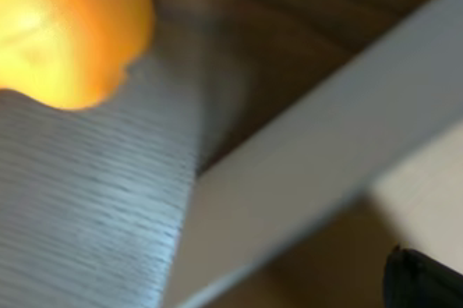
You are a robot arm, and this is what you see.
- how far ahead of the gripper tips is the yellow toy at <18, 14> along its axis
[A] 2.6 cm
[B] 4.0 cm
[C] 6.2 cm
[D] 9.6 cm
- C
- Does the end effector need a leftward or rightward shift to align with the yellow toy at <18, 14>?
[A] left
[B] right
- A
